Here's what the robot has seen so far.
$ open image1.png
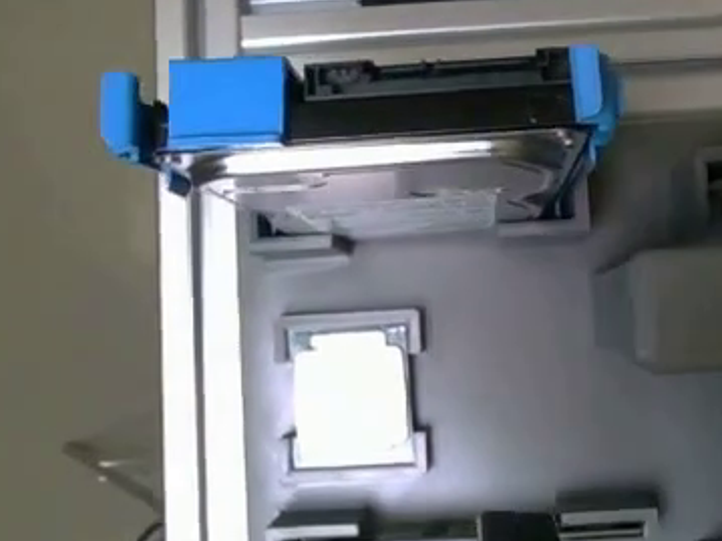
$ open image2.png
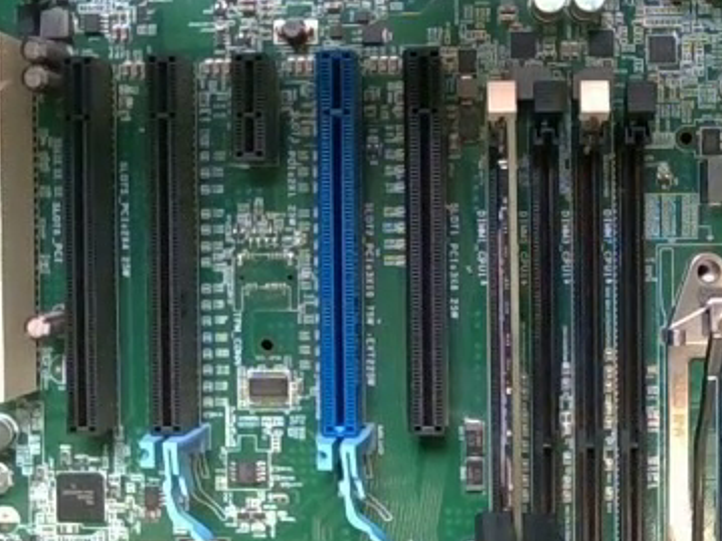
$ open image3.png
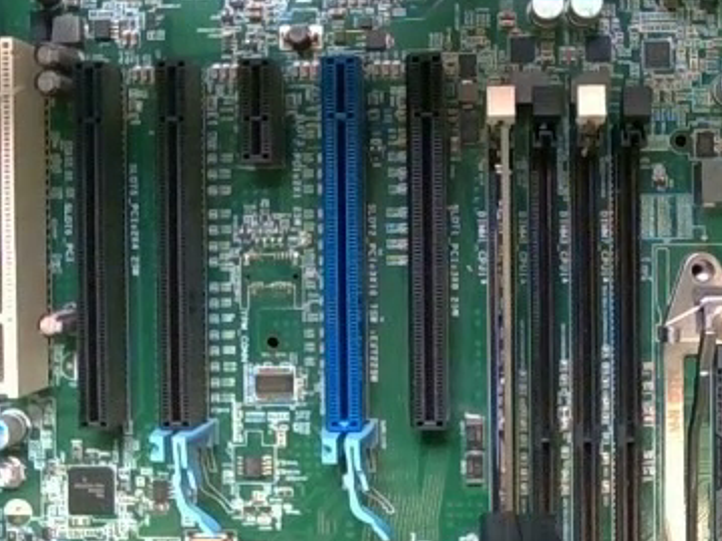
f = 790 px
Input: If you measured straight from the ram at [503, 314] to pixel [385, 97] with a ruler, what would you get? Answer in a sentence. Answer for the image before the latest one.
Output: The vector from the ram at [503, 314] to pixel [385, 97] has a length of 0.06 meters.
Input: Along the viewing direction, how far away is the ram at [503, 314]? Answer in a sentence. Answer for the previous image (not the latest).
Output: The picture puts the ram at [503, 314] at a depth of 0.19 meters.
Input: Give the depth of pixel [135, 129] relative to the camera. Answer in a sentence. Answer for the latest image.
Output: The camera depth at pixel [135, 129] is 0.21 meters.
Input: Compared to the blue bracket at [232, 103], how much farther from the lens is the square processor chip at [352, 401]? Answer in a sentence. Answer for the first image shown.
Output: From the viewpoint, the square processor chip at [352, 401] is farther than the blue bracket at [232, 103] by approximately 0.13 meters.
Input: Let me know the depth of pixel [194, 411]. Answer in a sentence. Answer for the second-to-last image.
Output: The camera depth at pixel [194, 411] is 0.20 meters.
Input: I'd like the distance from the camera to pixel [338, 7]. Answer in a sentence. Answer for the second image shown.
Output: The distance between the camera and pixel [338, 7] comes out to 0.19 meters.
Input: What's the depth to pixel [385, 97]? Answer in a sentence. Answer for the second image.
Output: The depth of pixel [385, 97] is 0.19 meters.
